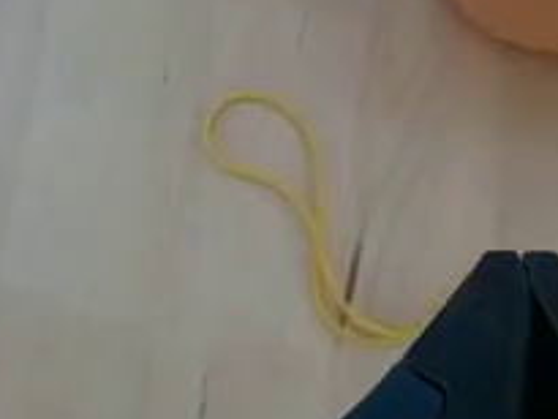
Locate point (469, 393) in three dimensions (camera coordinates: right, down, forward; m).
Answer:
(0.015, 0.014, 0.068)

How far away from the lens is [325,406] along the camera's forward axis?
0.825ft

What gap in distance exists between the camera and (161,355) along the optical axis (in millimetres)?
251

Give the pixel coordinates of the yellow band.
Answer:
(303,202)

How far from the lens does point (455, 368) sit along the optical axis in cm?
7.3

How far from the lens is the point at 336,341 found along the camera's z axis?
10.02 inches

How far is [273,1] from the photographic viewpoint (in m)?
0.27

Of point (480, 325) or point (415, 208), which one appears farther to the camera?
point (415, 208)

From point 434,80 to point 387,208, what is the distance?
0.143 ft

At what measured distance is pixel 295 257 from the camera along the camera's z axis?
0.845 feet

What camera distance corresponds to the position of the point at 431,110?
10.54 inches

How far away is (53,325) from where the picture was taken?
0.25 m

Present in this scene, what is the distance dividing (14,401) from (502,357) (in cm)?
19.7

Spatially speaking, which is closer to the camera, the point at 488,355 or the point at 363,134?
the point at 488,355

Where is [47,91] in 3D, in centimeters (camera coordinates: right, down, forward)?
(-6.4, -3.4, 26.1)

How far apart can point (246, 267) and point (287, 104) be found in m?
0.05

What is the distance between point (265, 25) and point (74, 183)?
0.236ft
